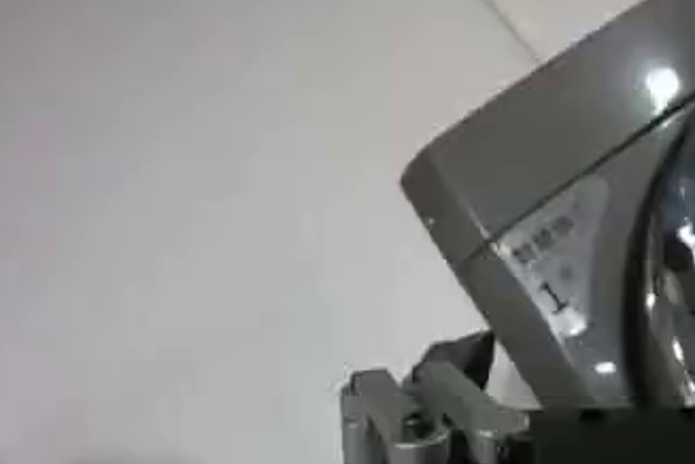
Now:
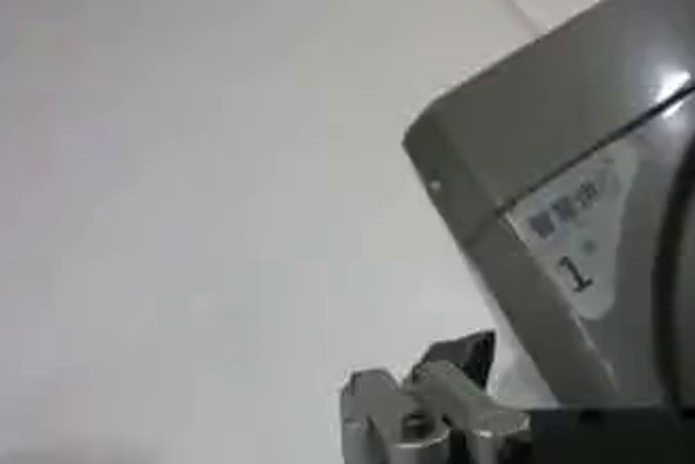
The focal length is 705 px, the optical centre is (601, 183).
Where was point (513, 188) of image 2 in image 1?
[499, 220]
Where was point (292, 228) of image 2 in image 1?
[304, 245]
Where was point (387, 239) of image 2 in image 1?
[394, 251]
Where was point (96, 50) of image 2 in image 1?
[110, 81]
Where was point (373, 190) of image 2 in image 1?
[378, 205]
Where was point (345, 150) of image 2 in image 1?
[350, 167]
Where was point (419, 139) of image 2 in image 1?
[415, 180]
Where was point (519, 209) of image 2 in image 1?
[504, 240]
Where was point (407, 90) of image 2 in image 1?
[406, 107]
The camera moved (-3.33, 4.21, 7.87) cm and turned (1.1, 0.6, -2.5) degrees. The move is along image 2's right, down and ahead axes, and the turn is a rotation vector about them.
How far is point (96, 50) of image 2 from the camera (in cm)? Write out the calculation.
In image 1: (110, 81)
Lens distortion: small
Corrected for the turn = (110, 81) rotated by (-1.1, -0.6, 2.5) degrees = (105, 73)
Parallax in y = 73 − 50 = 23 px
Pixels from centre = 73 − 183 = -110 px
Depth = (focal length × move down − pixels from centre × move ahead) ÷ parallax = (705 × 4.21 − (-110) × 7.87) ÷ 23 = (2968.05 − (-865.7)) ÷ 23 = 3833.75 ÷ 23 = 166.7 cm
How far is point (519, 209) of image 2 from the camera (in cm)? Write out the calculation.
In image 1: (504, 240)
Lens distortion: small
Corrected for the turn = (504, 240) rotated by (-1.1, -0.6, 2.5) degrees = (494, 249)
Parallax in y = 249 − 209 = 40 px
Pixels from centre = 249 − 183 = 66 px
Depth = (focal length × move down − pixels from centre × move ahead) ÷ parallax = (705 × 4.21 − 66 × 7.87) ÷ 40 = (2968.05 − 519.42) ÷ 40 = 2448.63 ÷ 40 = 61.2 cm
